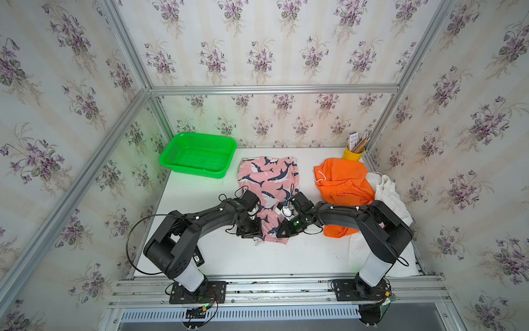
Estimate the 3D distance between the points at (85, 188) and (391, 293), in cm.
106.1
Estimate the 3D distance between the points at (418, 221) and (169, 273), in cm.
100.7
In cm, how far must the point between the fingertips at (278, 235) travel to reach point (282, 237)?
4.0
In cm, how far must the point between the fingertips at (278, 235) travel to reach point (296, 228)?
11.7
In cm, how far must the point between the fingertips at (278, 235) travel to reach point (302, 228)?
13.8
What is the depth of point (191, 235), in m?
0.452
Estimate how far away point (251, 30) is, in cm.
81.4
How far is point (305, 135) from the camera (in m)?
1.215
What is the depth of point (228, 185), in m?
1.065
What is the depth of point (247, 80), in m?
0.964
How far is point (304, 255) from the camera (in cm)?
83.9
